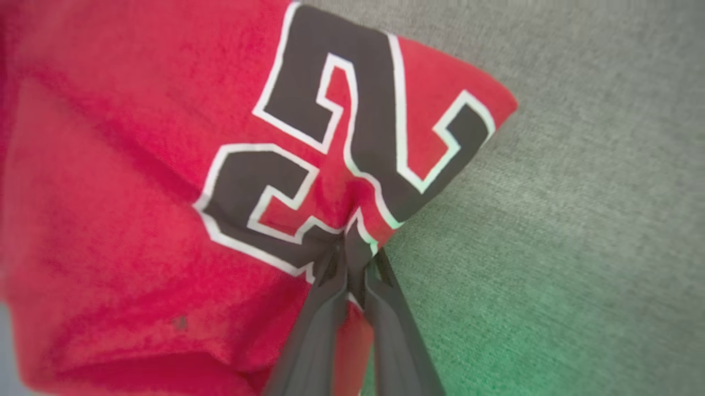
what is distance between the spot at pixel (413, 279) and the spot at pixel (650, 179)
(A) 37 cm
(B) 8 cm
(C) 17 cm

(B) 8 cm

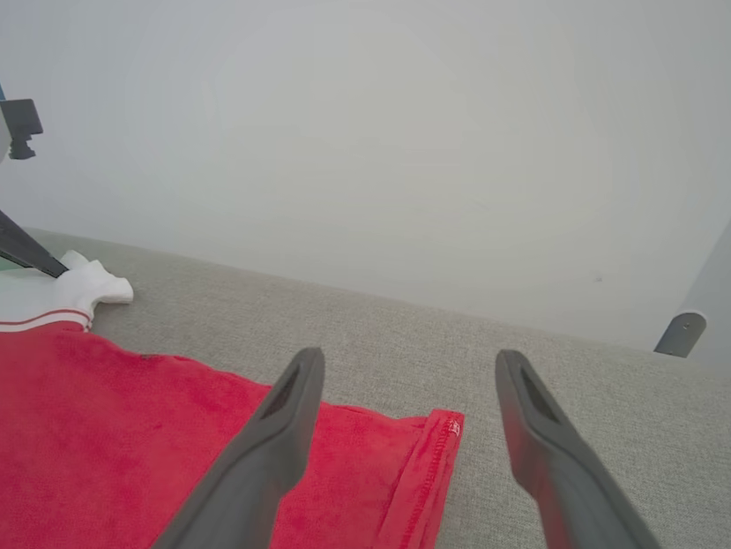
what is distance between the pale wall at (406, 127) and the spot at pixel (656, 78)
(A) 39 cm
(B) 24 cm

(B) 24 cm

